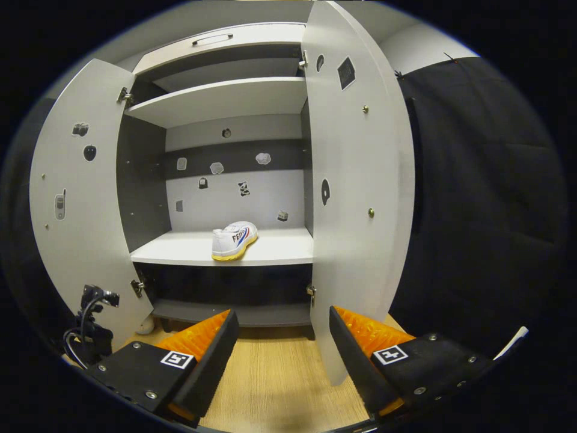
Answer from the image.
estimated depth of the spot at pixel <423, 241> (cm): 77.0
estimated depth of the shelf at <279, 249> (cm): 44.2
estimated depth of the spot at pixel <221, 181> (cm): 62.2
